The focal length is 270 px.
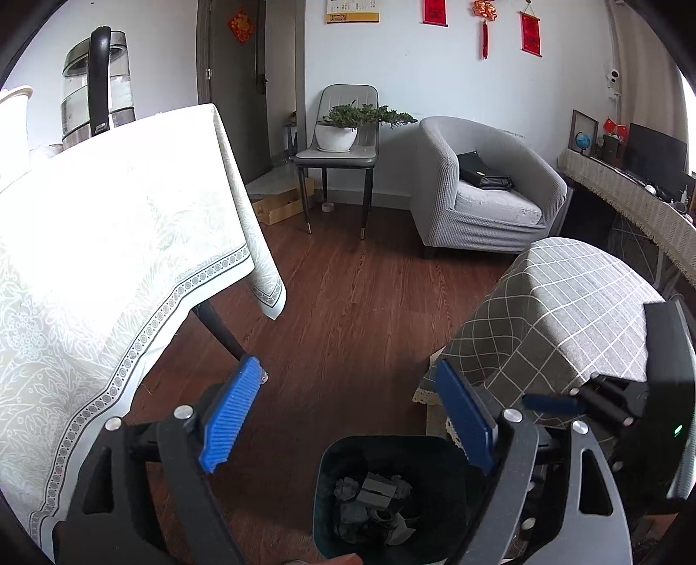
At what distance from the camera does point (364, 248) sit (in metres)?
1.33

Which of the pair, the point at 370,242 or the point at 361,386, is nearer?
the point at 361,386

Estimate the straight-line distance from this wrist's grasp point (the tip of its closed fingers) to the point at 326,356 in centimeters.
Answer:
72.3

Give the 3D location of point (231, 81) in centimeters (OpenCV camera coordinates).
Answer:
(-96.6, -173.9, 159.7)

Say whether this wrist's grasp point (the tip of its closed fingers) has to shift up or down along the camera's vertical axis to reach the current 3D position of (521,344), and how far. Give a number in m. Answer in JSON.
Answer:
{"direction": "down", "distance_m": 0.029}

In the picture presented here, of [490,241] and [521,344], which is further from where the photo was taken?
[490,241]

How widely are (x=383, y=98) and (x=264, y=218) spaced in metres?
1.04

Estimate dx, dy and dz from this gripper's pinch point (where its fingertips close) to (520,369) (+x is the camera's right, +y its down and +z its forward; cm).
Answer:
(19.4, 5.6, 11.2)

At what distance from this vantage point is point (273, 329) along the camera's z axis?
912 mm

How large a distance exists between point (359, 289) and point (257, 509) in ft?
2.84

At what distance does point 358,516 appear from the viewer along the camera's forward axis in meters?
0.43

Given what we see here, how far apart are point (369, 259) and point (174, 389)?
98.3cm

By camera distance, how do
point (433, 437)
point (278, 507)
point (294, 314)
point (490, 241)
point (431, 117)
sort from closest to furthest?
point (433, 437) → point (278, 507) → point (294, 314) → point (490, 241) → point (431, 117)

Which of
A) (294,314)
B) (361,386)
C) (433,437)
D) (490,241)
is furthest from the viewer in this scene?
(490,241)

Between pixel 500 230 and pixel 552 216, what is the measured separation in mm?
312

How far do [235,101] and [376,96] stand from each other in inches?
52.92

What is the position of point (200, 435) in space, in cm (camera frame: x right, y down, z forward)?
(-5.0, 5.1, 7.3)

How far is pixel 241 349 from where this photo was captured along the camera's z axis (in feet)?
2.10

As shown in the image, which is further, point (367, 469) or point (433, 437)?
point (367, 469)

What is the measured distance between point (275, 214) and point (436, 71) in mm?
1321

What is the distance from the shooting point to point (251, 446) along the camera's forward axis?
23.04 inches

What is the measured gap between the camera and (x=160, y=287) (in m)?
0.29

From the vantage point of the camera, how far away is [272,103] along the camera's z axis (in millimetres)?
2127

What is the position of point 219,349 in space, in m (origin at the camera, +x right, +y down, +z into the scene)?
(-0.436, 0.210, 0.832)

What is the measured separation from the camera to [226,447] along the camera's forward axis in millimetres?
80

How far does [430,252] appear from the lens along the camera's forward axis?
1267 mm

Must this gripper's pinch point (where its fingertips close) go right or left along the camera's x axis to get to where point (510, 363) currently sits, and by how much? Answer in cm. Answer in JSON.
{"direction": "right", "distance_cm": 18.9}
